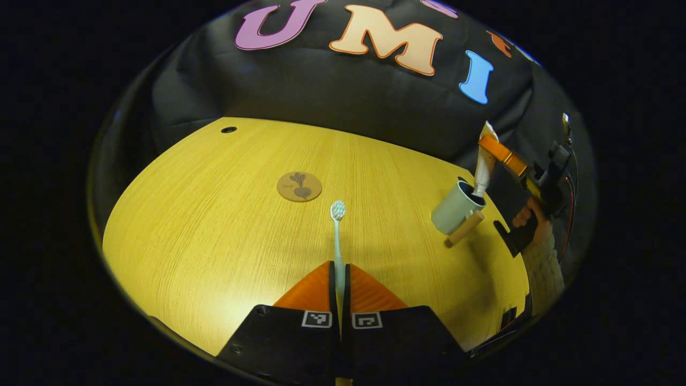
Q: If the camera rolled a full turn around its lens axis, which side of the image would the cup near (456, 208) be on, right or left?
A: right
Q: Was the camera aimed too far left to have the cup near (456, 208) centred?
A: yes
